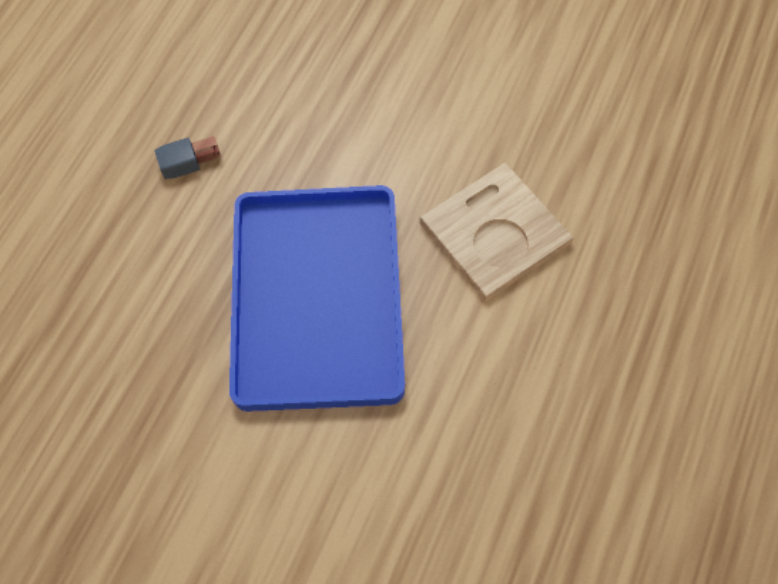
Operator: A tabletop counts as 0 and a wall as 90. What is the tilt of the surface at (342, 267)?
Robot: 0°.
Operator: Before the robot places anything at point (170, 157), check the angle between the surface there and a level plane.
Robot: 2°.
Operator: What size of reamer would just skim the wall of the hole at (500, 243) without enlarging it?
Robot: 32 mm.
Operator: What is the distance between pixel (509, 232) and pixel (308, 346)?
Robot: 135 mm.
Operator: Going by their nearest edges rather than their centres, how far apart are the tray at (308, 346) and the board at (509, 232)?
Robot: 14 mm.
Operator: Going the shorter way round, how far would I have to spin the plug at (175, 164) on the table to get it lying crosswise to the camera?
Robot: 20°.
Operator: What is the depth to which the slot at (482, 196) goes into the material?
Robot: 4 mm.
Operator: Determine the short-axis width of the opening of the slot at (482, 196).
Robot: 7 mm.
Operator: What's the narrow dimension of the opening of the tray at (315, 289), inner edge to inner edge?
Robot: 89 mm.
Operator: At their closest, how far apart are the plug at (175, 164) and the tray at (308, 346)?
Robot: 36 mm.
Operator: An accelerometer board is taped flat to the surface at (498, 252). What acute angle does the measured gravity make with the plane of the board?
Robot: 90°.
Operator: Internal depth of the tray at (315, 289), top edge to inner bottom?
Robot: 9 mm.
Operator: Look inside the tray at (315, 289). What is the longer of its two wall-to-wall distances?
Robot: 126 mm.
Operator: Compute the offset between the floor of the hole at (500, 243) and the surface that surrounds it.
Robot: 4 mm.
